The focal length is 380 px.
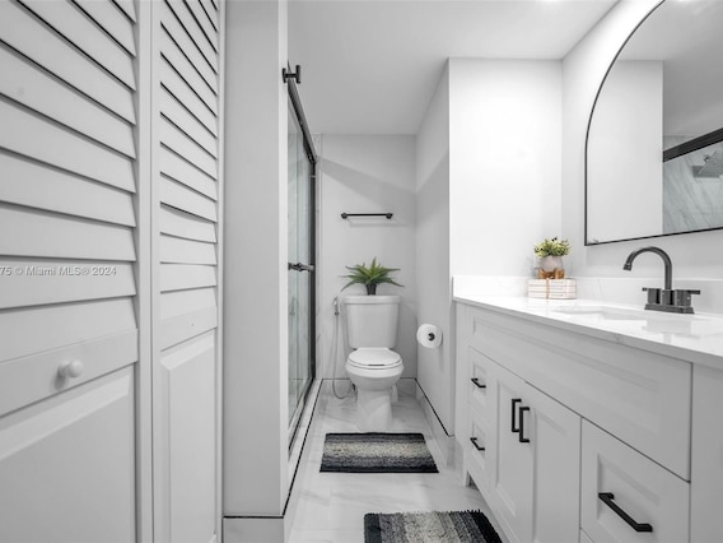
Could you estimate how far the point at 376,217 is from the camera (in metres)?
3.21

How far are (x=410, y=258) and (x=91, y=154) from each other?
2.73 m

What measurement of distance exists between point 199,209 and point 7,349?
670mm

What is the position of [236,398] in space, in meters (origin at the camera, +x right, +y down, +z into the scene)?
(-0.44, 0.44, 1.33)

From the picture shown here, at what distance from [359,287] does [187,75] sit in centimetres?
234

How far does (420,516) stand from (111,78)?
1770 millimetres

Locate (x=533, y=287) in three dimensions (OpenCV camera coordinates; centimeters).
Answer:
(88, 8, 193)

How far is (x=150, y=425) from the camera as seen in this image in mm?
825

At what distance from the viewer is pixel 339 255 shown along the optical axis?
10.5 ft

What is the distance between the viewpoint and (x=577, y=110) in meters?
1.93

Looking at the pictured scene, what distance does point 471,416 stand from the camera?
1.72 meters

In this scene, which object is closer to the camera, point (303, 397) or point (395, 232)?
point (303, 397)

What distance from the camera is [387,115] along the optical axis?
2.83 meters

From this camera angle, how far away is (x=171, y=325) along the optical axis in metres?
0.93

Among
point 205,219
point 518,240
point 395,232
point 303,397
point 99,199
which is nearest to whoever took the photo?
point 99,199

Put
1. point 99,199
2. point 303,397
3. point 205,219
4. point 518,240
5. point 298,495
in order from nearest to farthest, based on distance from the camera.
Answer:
point 99,199, point 205,219, point 298,495, point 518,240, point 303,397

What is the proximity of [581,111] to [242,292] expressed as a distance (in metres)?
1.85

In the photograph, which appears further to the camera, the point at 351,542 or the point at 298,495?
the point at 298,495

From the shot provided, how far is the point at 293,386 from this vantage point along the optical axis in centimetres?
208

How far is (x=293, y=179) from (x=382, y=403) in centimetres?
149

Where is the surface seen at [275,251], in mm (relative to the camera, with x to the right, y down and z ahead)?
(-299, -69, 1318)

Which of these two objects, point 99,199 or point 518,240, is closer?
point 99,199

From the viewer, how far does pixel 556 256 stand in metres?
1.93
